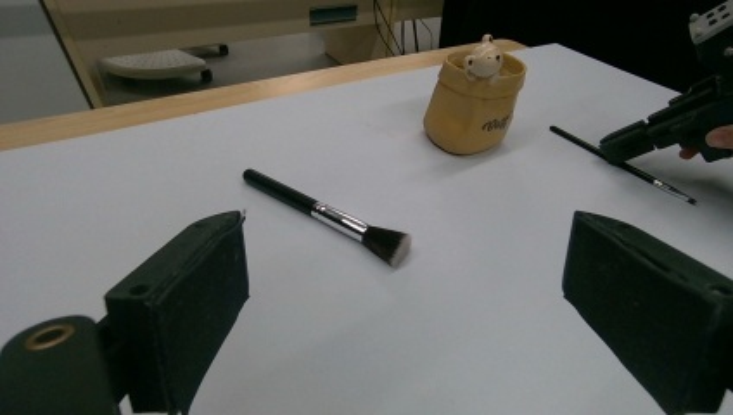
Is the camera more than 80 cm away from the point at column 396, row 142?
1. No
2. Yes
1
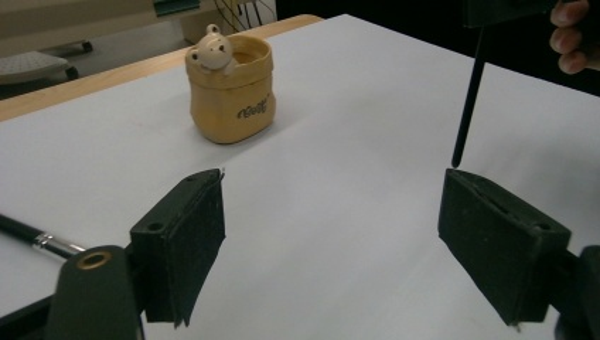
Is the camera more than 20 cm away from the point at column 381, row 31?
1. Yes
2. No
1
